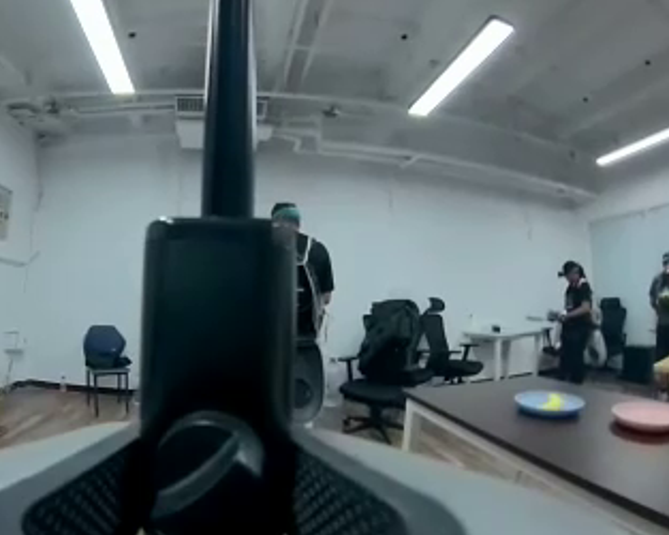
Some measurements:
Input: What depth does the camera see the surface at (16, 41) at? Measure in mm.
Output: 1470 mm
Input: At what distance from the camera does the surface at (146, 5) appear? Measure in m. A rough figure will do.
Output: 1.78 m
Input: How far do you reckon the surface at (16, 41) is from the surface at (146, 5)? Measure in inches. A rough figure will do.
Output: 48 in
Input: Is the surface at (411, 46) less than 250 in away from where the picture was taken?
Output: yes
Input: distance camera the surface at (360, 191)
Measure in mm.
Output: 3751 mm
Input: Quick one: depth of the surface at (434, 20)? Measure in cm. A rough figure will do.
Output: 259 cm
